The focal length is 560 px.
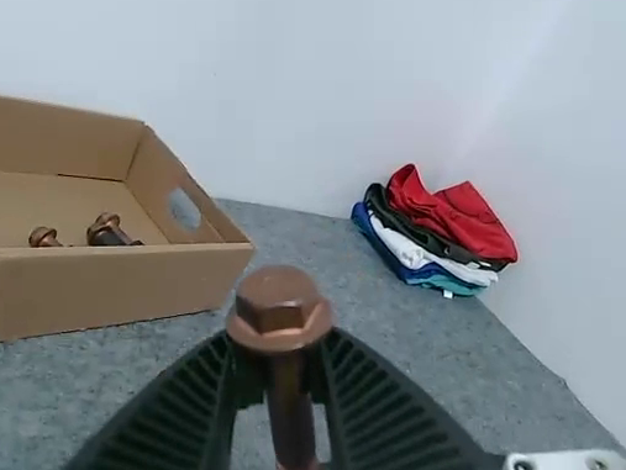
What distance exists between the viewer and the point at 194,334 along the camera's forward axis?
41.9 centimetres

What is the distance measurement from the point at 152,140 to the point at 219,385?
449 millimetres

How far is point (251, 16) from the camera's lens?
0.53 meters

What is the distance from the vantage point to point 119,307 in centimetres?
37.6

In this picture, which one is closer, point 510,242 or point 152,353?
point 152,353

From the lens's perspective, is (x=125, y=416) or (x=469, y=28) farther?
(x=469, y=28)

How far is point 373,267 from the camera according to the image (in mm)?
696

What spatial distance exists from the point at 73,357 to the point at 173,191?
0.19 meters

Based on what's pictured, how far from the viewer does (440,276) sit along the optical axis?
0.71m

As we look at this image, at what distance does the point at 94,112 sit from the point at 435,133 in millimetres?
461

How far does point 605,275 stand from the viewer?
0.66 meters

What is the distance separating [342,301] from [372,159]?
0.775 ft

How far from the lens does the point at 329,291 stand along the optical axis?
1.912 feet

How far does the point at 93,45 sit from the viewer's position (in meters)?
0.47

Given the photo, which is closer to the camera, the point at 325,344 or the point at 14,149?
the point at 325,344

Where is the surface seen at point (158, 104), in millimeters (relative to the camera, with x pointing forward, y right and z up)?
(533, -147, 125)

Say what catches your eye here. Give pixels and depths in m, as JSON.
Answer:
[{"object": "bolt", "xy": [280, 313], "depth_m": 0.106}]

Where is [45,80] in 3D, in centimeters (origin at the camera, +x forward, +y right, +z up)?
(46.7, -22.3, 12.8)
